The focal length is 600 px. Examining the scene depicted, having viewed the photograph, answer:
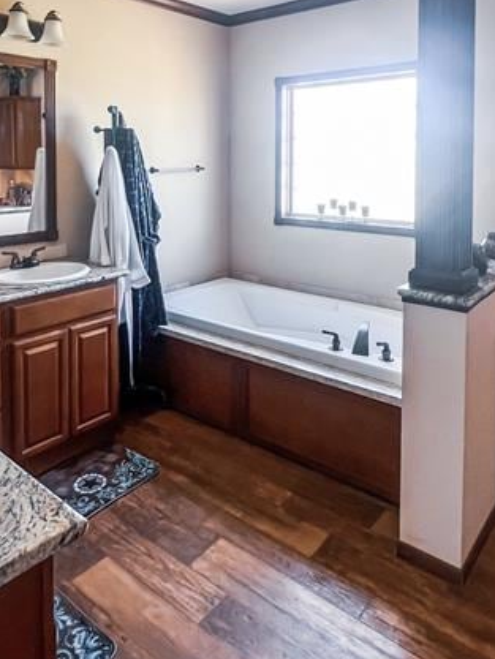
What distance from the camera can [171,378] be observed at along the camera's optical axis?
3430 millimetres

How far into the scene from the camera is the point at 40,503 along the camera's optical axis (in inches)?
37.2

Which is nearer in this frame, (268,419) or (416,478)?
(416,478)

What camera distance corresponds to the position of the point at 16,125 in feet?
9.49

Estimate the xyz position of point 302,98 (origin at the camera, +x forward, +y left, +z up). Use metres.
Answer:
(3.85, -0.36, 1.52)

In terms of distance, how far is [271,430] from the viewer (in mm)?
2984

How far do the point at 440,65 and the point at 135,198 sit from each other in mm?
1806

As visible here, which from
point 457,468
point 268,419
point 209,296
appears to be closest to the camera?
point 457,468

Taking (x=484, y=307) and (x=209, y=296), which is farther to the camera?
(x=209, y=296)

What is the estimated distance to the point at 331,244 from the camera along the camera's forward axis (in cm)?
379

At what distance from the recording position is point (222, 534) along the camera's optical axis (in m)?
2.38

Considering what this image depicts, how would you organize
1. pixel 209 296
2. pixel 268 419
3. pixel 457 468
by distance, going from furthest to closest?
pixel 209 296, pixel 268 419, pixel 457 468

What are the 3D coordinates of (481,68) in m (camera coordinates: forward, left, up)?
(3.01, -1.19, 1.33)

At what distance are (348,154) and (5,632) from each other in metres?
3.38

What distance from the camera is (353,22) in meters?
3.43

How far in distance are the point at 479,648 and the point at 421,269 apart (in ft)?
3.90

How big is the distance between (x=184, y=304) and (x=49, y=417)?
125 cm

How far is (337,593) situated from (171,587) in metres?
0.56

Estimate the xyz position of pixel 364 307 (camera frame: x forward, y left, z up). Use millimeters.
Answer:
(3601, -693, 142)

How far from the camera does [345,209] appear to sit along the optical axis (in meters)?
3.75

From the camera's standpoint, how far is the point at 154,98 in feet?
11.7

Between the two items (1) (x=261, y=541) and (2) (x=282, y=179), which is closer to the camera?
(1) (x=261, y=541)

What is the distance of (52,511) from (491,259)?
233 centimetres
